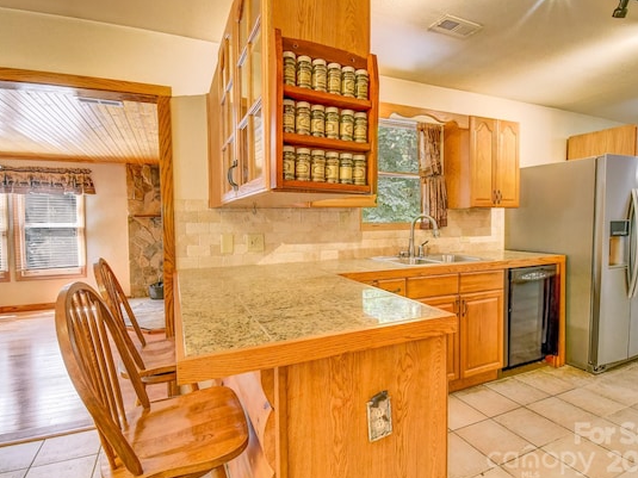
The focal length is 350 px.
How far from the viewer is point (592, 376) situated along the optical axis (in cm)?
284

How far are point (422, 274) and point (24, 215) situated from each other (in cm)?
646

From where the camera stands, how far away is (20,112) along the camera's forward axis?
3.43m

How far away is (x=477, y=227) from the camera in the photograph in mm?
3429

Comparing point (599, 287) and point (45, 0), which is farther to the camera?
point (599, 287)

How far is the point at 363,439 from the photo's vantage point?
3.41ft

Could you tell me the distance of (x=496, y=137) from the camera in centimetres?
307

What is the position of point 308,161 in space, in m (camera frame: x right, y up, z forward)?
(-0.04, 0.26, 1.18)

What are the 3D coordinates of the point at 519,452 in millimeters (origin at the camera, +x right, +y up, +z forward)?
(1084, -1155, 1924)

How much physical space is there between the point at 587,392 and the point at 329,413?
2.56m

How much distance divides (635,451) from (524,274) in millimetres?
1221

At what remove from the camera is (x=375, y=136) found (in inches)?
50.6

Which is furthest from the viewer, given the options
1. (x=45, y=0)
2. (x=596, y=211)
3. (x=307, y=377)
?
(x=596, y=211)

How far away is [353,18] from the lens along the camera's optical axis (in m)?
1.33

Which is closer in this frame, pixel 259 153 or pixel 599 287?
pixel 259 153

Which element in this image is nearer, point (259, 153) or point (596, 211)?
point (259, 153)

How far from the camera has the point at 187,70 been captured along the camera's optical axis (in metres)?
2.30

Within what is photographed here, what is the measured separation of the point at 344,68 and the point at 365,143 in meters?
0.28

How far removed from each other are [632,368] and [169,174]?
13.0 ft

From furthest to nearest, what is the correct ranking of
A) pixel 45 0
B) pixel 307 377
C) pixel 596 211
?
pixel 596 211 → pixel 45 0 → pixel 307 377

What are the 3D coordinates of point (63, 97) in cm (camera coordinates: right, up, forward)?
(-220, 123, 300)

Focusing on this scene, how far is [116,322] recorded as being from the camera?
1.38m

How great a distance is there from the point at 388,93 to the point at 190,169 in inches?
70.1
